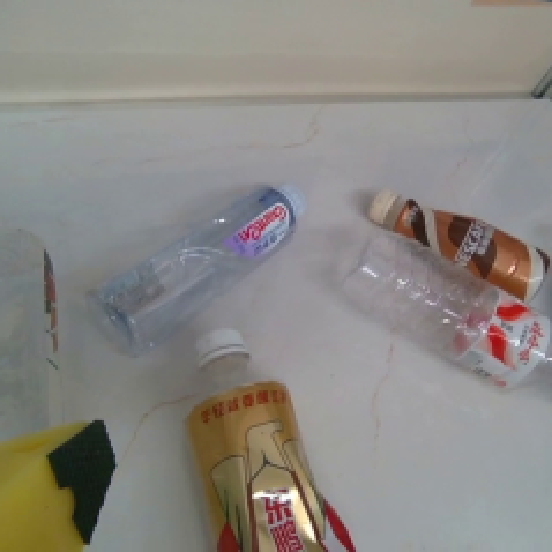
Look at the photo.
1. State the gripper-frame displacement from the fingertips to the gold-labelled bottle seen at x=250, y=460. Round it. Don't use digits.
four centimetres to the left, then eleven centimetres down, then nine centimetres forward
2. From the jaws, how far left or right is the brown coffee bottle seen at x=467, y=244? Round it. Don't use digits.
twelve centimetres to the right
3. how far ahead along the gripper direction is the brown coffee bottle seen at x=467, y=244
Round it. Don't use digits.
twenty-nine centimetres
